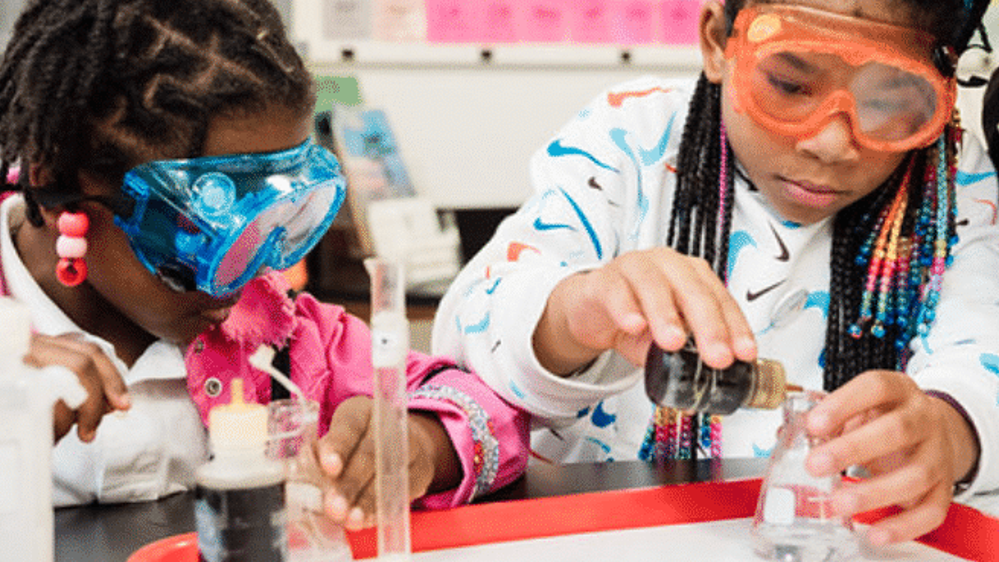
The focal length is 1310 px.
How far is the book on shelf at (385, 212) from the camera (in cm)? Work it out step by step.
Edges: (328, 116), (442, 293)
True size ≈ 43.3 cm
Size in the image = √((442 − 328)² + (293 − 116)²) = 211 px
Depth = focal length × true size / size in the image = 1310 × 43.3 / 211 = 268.8 cm
